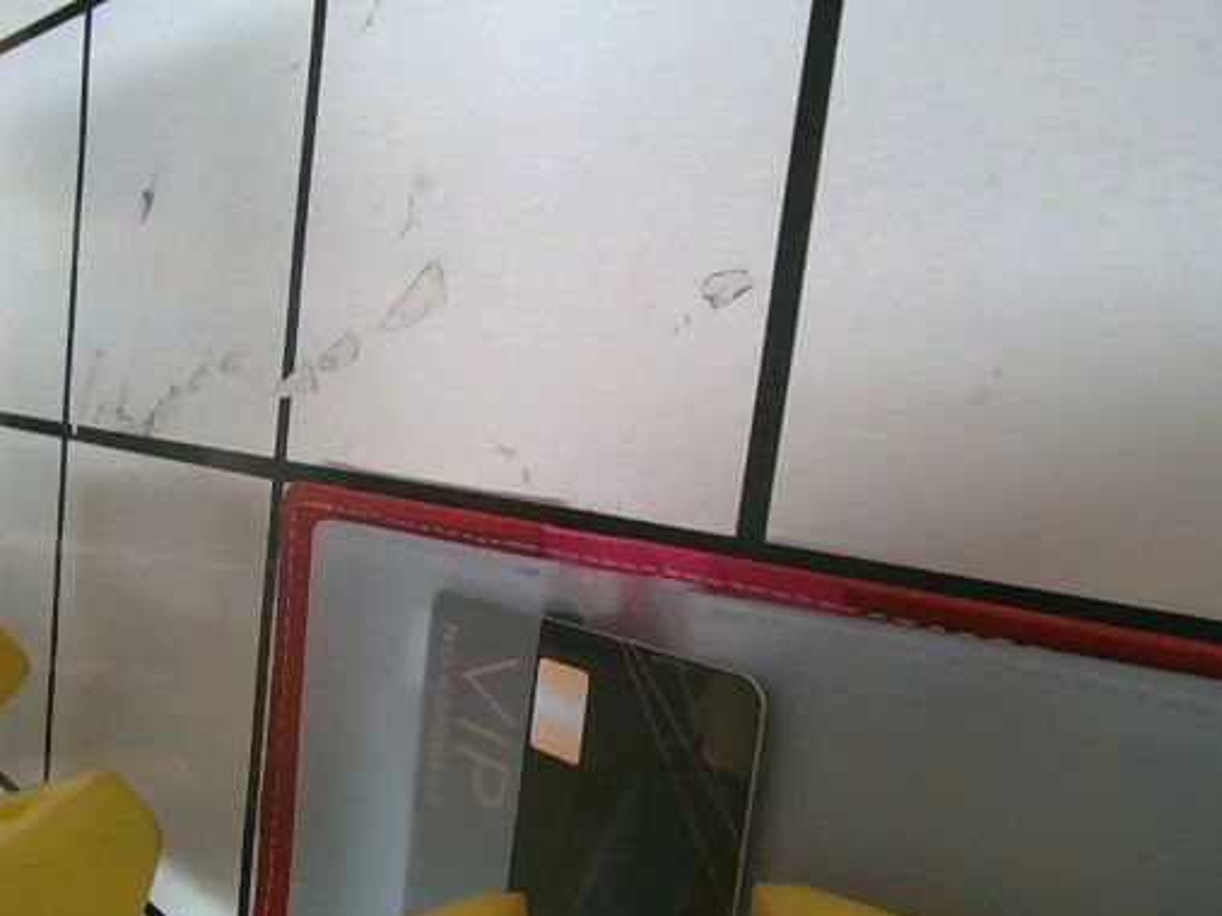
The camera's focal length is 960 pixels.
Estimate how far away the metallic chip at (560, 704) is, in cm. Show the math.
Real span ≈ 1.2 cm
Edges: (554, 756), (565, 663)
Span in the image = sqrt((565 - 554)^2 + (756 - 663)^2) = 94 px
Depth = focal length * real span / span in the image = 960 * 1.2 / 94 = 12.3 cm
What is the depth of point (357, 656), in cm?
15.3
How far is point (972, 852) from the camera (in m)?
0.09
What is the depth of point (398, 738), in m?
0.15
